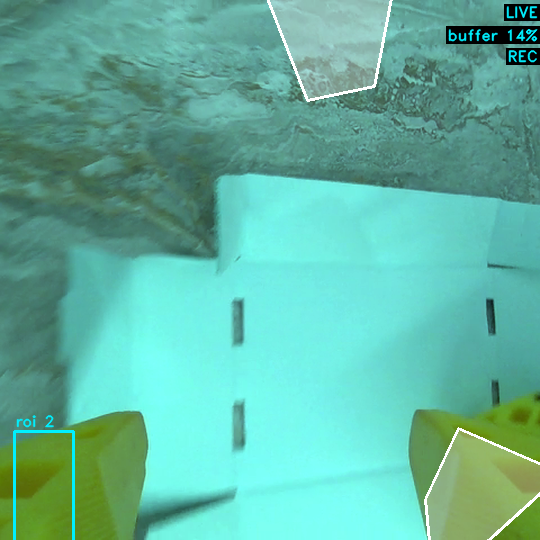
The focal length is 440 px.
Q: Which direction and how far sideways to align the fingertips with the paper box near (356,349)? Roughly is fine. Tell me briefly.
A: Looks like 4 centimeters right.
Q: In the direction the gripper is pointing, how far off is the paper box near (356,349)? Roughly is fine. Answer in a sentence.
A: That'd be 11 centimeters.
